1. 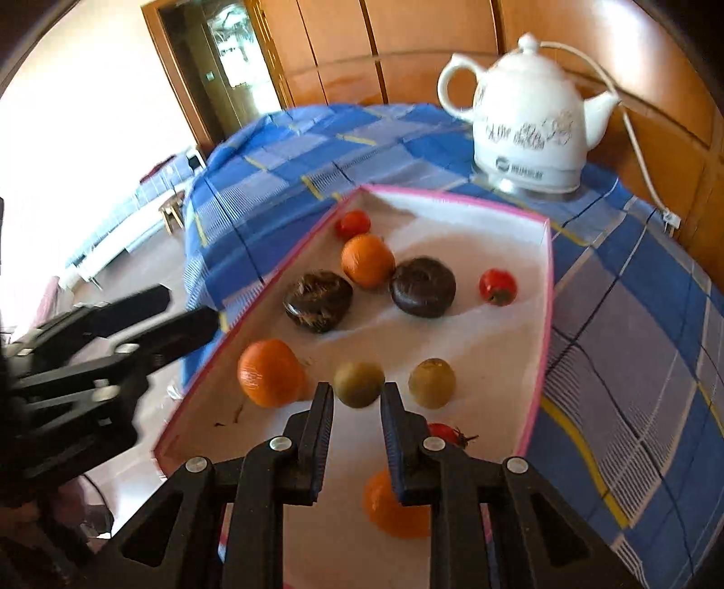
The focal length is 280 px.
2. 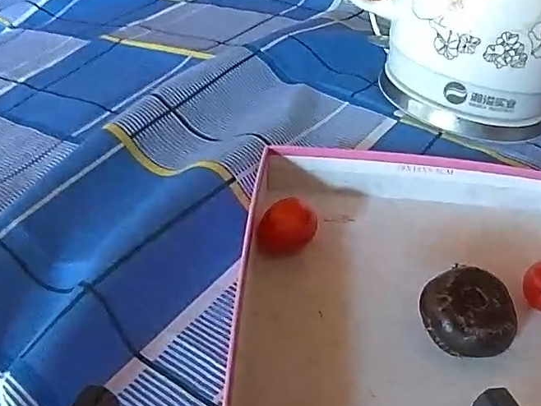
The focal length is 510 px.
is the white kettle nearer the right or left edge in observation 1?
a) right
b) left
a
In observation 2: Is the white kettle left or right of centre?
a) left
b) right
b
